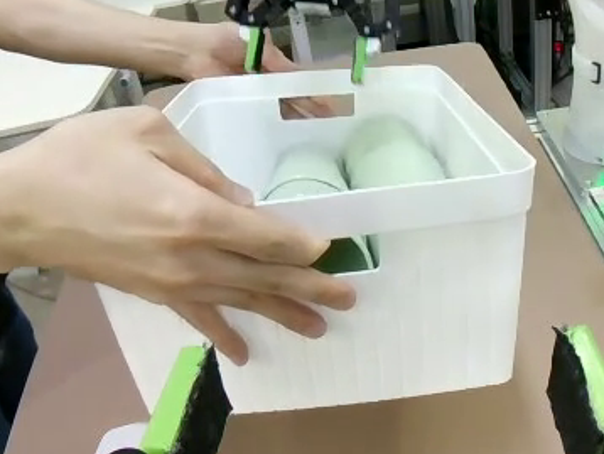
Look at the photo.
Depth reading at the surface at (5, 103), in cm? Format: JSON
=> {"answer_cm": 119}
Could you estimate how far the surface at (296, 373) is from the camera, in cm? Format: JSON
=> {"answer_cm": 35}
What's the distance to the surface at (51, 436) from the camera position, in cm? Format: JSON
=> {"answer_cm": 53}
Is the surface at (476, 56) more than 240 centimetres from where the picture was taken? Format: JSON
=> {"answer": false}
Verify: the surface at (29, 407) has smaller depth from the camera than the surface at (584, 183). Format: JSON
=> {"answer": true}
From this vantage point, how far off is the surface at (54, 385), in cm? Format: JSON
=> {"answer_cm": 58}
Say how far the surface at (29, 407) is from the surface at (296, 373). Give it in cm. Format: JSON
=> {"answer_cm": 36}
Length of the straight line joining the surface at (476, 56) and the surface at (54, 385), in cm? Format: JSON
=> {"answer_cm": 80}
